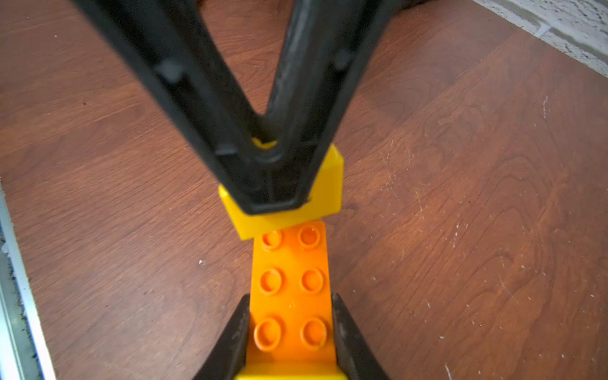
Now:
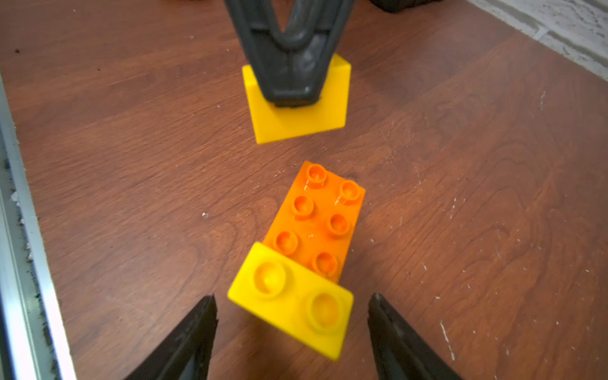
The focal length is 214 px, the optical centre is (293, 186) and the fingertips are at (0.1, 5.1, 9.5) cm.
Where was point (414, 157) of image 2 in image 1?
[415, 181]
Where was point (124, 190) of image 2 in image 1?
[117, 240]
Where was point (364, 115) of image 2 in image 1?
[362, 136]
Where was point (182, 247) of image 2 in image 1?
[179, 301]
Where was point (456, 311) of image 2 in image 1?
[461, 351]
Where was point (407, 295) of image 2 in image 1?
[411, 337]
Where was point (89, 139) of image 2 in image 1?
[78, 185]
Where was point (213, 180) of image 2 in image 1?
[208, 222]
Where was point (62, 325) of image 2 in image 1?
out of view
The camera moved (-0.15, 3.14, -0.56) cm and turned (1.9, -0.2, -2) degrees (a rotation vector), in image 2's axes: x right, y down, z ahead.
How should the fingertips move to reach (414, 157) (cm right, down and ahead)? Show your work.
In image 1: (415, 181)
Lens distortion: small
Corrected for the turn = (415, 181) rotated by (-1.9, 0.2, 2) degrees = (416, 192)
Shift in y = 192 − 157 = 35 px
Pixels from centre = 192 − 186 = 6 px
Depth = (focal length × move down − pixels from centre × move ahead) / shift = (214 × 3.14 − 6 × (-0.56)) / 35 = (671.96 − (-3.36)) / 35 = 675.32 / 35 = 19.3 cm
Right of the camera ≈ 11.0 cm
Down from the camera ≈ -2.4 cm
Offset = (right, down, depth) − fingertips = (11.0, -2.4, 19.3) − (0.1, 5.1, 9.5) = (10.9, -7.5, 9.8) cm
If I closed now, would that point be between the fingertips? no
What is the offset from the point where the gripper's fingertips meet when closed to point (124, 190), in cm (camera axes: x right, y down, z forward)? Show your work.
In image 1: (117, 240)
Lens distortion: small
Corrected for the turn = (117, 240) rotated by (-1.9, 0.2, 2) degrees = (115, 241)
Shift in y = 241 − 190 = 51 px
Pixels from centre = 241 − 186 = 55 px
Depth = (focal length × move down − pixels from centre × move ahead) / shift = (214 × 3.14 − 55 × (-0.56)) / 51 = (671.96 − (-30.8)) / 51 = 702.76 / 51 = 13.8 cm
Right of the camera = (x − centre x) × depth / focal length = (124 − 293) × 13.8 / 214 = -10.9 cm
Down from the camera = (y − centre y) × depth / focal length = (190 − 186) × 13.8 / 214 = 0.3 cm
Offset = (right, down, depth) − fingertips = (-10.9, 0.3, 13.8) − (0.1, 5.1, 9.5) = (-11.0, -4.8, 4.3) cm
If I closed now, would that point be between the fingertips? no
